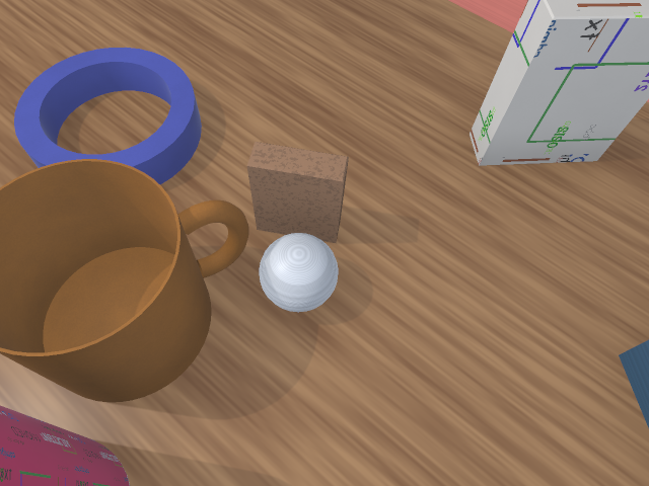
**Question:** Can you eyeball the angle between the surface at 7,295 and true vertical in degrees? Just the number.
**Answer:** 0

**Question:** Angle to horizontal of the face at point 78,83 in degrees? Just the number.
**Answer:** 90

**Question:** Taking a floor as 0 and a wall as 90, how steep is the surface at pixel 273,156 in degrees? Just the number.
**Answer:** 0

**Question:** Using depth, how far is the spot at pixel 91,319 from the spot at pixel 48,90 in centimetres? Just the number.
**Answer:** 14.8

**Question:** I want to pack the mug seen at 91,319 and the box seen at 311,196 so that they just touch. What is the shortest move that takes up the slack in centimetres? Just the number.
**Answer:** 1.9

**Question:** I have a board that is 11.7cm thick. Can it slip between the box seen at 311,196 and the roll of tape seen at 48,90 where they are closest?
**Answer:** no

